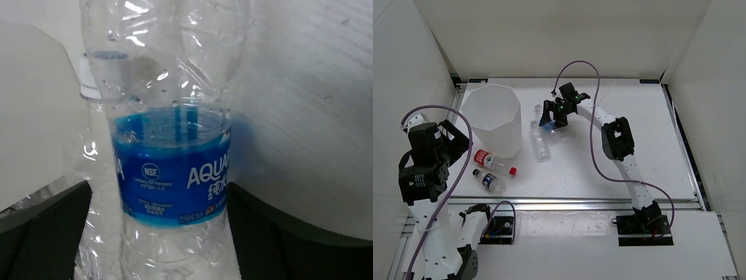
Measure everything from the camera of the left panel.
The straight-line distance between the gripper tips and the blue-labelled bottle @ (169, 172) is 5.0 cm.
